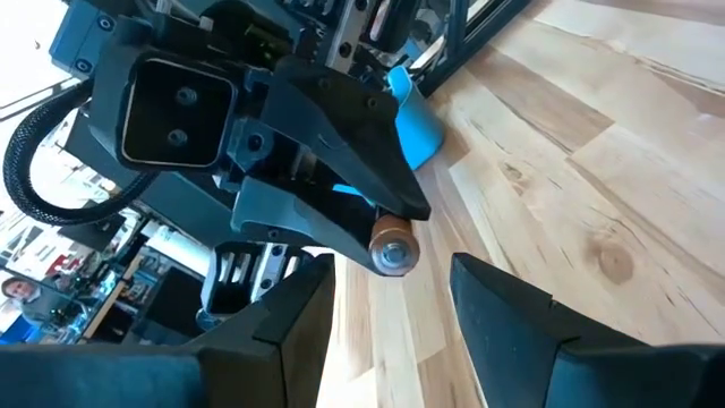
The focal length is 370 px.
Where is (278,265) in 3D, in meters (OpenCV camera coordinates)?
(-0.045, 0.030, 0.189)

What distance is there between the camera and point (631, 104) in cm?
27.3

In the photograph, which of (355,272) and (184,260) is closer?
(355,272)

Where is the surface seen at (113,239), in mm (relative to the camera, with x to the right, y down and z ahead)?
(-2663, 344, 3858)

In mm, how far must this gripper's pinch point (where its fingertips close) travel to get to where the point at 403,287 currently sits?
244

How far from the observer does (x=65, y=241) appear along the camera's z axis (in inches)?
147.61

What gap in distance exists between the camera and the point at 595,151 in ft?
0.893

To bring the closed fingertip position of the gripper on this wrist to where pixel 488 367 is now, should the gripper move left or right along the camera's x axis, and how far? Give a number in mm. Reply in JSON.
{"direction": "right", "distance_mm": 18}

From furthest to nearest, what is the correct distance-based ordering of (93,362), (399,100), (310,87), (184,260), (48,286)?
(48,286) → (184,260) → (399,100) → (310,87) → (93,362)

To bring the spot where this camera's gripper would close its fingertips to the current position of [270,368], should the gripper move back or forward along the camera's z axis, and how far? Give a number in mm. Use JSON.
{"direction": "back", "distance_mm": 56}

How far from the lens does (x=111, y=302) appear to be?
3251 millimetres

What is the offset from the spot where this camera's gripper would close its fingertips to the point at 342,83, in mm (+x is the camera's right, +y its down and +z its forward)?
(-19, -69, 38)

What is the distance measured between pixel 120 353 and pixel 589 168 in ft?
0.993

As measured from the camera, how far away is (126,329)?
10.762 feet

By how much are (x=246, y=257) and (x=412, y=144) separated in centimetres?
28.4

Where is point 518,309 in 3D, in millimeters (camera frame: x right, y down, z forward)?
(30, 20, 71)

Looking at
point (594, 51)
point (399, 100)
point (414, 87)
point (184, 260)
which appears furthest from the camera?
point (184, 260)

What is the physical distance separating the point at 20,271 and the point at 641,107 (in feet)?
15.465

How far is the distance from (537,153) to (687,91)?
0.104m

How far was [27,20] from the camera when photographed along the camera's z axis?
11.801 feet

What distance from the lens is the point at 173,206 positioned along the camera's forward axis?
305.7cm

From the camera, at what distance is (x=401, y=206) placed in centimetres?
11.0

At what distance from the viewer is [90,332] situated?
3.007 metres

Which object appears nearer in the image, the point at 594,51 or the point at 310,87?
the point at 310,87

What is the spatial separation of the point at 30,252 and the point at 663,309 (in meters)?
4.817

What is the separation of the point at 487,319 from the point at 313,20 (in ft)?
0.461
